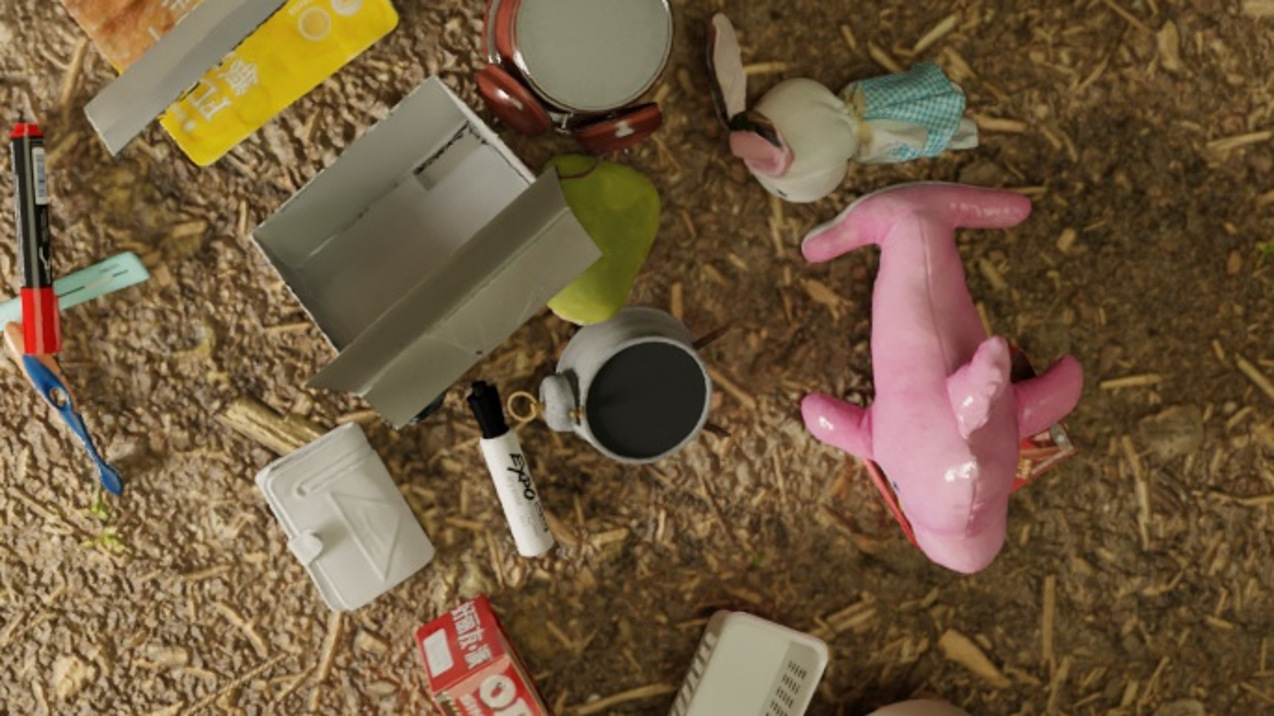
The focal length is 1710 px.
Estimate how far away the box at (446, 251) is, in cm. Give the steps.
Opposite edges: (311, 386), (551, 171)
Physical size ≈ 17.9 cm
Size in pixels = √((551 - 311)² + (386 - 171)²) = 322 px
Distance from the camera = focal length × physical size / size in pixels = 1710 × 17.9 / 322 = 95.1 cm
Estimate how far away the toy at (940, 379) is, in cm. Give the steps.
Opposite edges: (950, 182), (952, 572)
Physical size ≈ 25.5 cm
Size in pixels = √((952 - 950)² + (572 - 182)²) = 390 px
Distance from the camera = focal length × physical size / size in pixels = 1710 × 25.5 / 390 = 111.8 cm
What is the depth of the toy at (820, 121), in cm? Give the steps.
Opposite edges: (713, 78), (979, 142)
Physical size ≈ 18.0 cm
Size in pixels = √((979 - 713)² + (142 - 78)²) = 274 px
Distance from the camera = focal length × physical size / size in pixels = 1710 × 18.0 / 274 = 112.3 cm
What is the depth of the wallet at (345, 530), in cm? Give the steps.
Opposite edges: (299, 447), (388, 591)
Physical size ≈ 11.4 cm
Size in pixels = √((388 - 299)² + (591 - 447)²) = 169 px
Distance from the camera = focal length × physical size / size in pixels = 1710 × 11.4 / 169 = 115.3 cm
